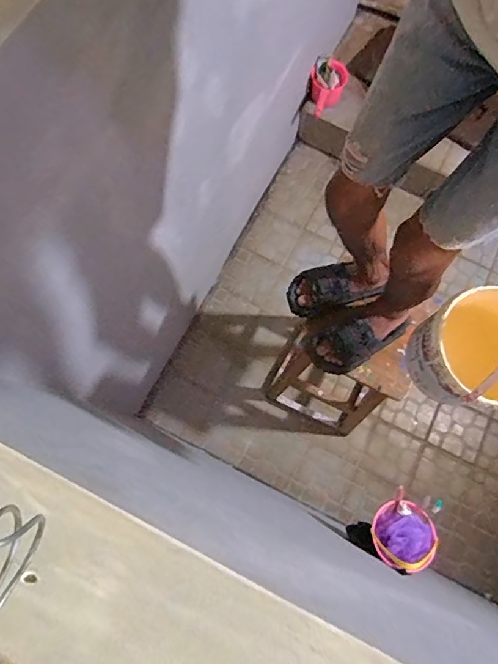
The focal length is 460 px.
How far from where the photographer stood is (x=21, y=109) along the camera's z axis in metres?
0.63

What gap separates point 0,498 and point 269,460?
1.53 meters

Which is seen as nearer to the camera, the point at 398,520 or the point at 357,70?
the point at 398,520

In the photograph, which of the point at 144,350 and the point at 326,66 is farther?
the point at 326,66

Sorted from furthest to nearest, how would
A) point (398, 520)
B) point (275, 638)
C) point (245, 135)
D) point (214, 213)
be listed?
point (214, 213) → point (245, 135) → point (398, 520) → point (275, 638)

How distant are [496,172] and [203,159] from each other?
2.830 feet

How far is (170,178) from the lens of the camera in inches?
44.85

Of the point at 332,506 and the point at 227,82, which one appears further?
the point at 332,506

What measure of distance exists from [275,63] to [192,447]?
1.34 metres

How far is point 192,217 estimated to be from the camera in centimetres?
138.5

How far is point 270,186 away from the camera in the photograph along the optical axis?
205.9 cm

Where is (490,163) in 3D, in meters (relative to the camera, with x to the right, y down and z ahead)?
(0.303, -0.211, 0.561)

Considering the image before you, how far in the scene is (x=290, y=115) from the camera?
190.9cm

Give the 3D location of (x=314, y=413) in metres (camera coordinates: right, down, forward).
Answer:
(0.258, 0.313, 1.801)

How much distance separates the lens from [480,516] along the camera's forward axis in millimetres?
1782

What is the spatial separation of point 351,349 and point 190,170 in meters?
0.62

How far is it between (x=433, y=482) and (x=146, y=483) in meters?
1.08

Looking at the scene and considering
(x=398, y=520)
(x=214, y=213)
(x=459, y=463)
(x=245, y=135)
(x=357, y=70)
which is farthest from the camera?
(x=357, y=70)

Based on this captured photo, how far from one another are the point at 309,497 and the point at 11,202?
1429 mm

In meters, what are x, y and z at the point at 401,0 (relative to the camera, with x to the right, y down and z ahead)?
(0.675, -1.465, 1.981)

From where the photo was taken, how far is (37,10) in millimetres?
578

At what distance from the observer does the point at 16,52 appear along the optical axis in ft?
1.91

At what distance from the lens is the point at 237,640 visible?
0.919 ft
